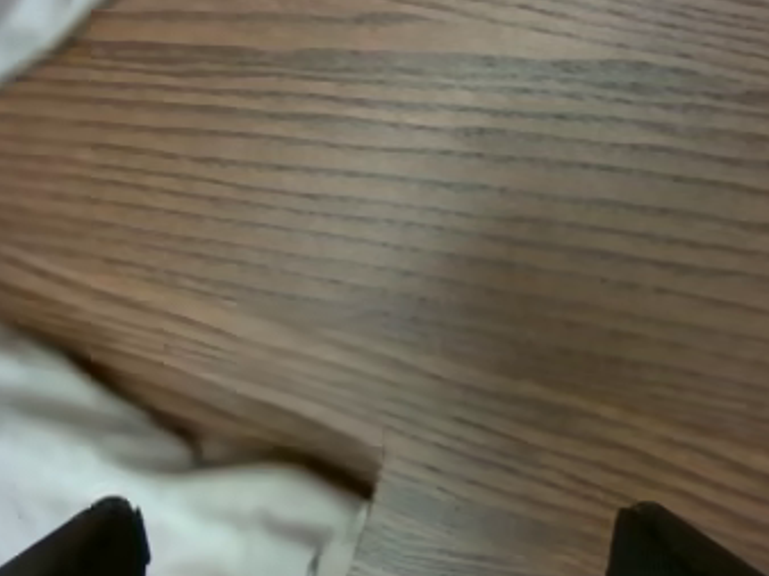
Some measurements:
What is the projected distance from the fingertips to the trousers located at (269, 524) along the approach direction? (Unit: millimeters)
Measured along the approach axis, the fingertips are short of the trousers located at (269, 524) by 159mm.
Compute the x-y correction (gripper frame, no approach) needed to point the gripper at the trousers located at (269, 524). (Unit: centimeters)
Aligning the claw with the trousers located at (269, 524) in the gripper's frame takes 4.4cm to the left and 14.9cm down.
